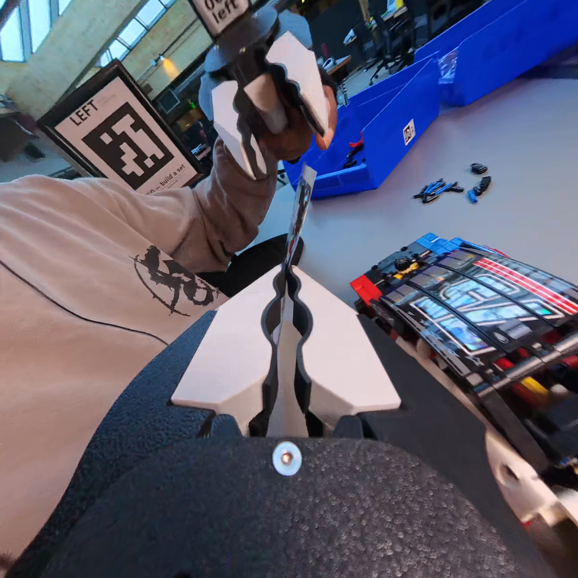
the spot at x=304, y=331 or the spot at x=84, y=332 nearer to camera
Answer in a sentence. In the comparison between the spot at x=304, y=331 and the spot at x=84, y=332, the closer to the camera is the spot at x=304, y=331.
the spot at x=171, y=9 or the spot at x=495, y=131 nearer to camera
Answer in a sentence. Between the spot at x=171, y=9 and the spot at x=495, y=131, the lens is nearest to the spot at x=495, y=131.
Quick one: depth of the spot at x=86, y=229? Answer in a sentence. The camera is separated from the spot at x=86, y=229 by 299 millimetres.
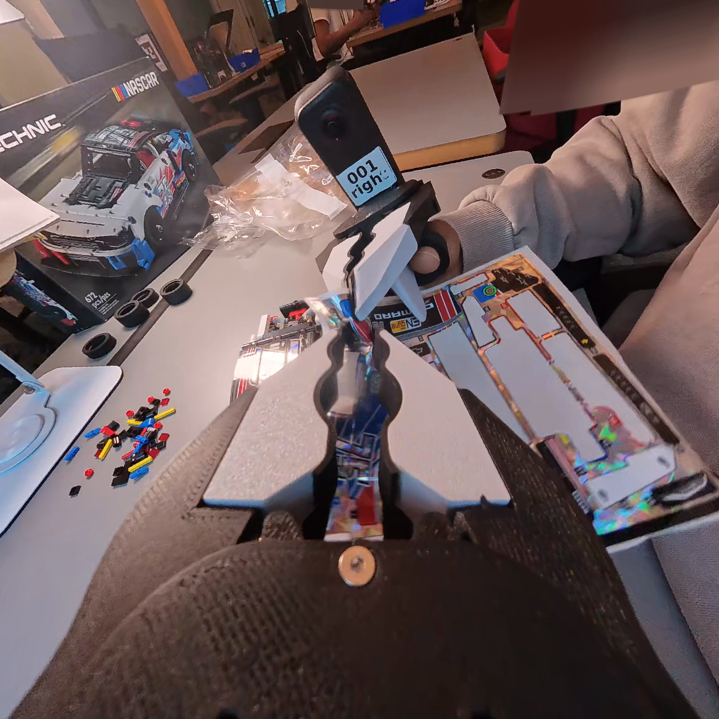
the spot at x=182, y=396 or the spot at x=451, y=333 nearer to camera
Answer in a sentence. In the comparison between the spot at x=182, y=396 and the spot at x=451, y=333, the closer to the camera is the spot at x=451, y=333.
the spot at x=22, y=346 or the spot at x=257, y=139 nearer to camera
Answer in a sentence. Between the spot at x=22, y=346 and the spot at x=257, y=139, the lens is nearest to the spot at x=257, y=139.
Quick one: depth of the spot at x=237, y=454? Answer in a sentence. The camera is separated from the spot at x=237, y=454 by 74 millimetres.
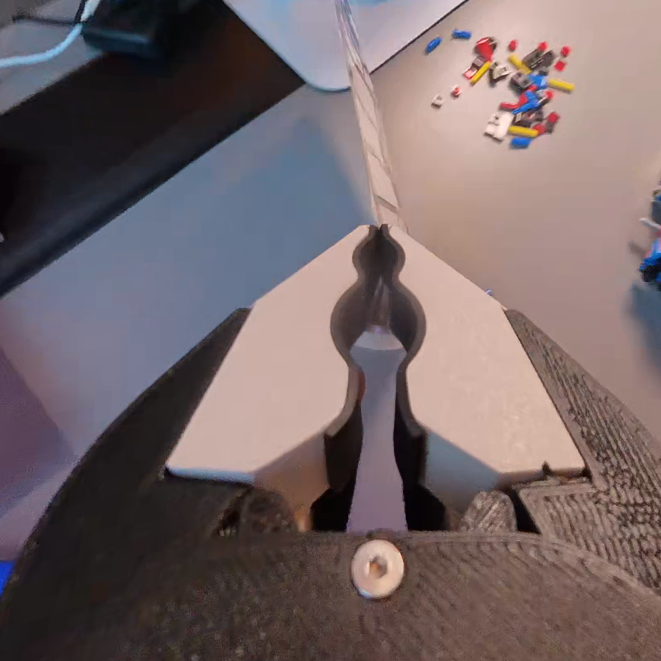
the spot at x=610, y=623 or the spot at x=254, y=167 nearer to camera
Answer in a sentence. In the comparison between the spot at x=610, y=623 and the spot at x=254, y=167, the closer to the camera is the spot at x=610, y=623.
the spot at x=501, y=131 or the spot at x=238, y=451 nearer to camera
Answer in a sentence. Between the spot at x=501, y=131 and the spot at x=238, y=451, the lens is nearest to the spot at x=238, y=451.
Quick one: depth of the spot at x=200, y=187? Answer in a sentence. The camera is separated from the spot at x=200, y=187 by 320 millimetres.
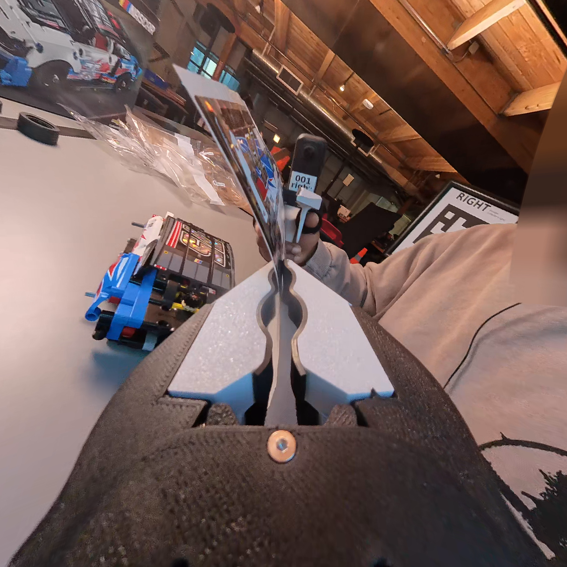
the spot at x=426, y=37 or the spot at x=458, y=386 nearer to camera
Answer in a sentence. In the comparison between the spot at x=426, y=37 and the spot at x=458, y=386, the closer to the camera is the spot at x=458, y=386.
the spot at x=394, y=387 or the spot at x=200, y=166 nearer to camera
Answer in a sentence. Between the spot at x=394, y=387 and the spot at x=200, y=166, the lens is nearest to the spot at x=394, y=387.
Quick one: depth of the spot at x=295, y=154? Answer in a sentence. The camera is separated from the spot at x=295, y=154 by 346 millimetres.
